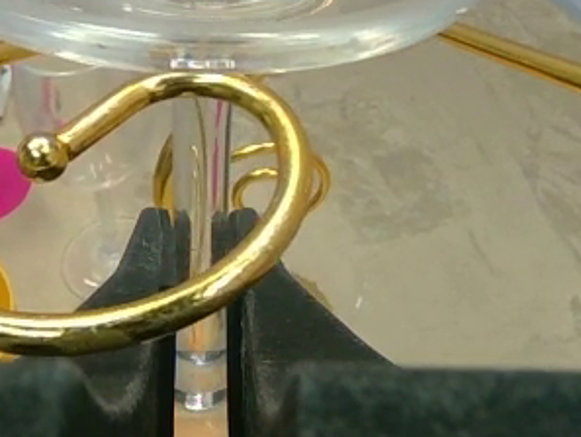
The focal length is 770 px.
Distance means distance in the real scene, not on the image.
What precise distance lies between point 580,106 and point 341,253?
241 millimetres

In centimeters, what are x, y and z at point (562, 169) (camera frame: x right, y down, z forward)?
(19.0, -3.6, 56.3)

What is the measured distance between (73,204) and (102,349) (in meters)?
0.463

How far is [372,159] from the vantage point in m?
0.561

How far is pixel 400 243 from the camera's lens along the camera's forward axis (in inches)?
20.18

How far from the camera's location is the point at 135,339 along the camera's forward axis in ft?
0.252

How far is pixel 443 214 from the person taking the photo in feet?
1.742

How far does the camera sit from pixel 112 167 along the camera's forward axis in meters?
0.541

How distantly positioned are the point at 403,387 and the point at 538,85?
2.056 feet

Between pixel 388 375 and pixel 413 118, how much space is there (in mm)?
569

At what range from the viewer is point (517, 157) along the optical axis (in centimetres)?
57.0

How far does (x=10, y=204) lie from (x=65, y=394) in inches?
20.07

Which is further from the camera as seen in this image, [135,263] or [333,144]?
[333,144]

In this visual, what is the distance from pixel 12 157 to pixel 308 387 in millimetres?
542

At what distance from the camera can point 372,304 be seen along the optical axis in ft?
1.581

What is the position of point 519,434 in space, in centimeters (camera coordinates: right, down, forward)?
(1.0, 0.9, 3.5)

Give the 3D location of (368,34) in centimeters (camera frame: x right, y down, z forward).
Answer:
(0.8, -2.0, 8.3)

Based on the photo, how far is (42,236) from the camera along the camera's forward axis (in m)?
0.502

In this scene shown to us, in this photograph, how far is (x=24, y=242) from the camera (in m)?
0.498
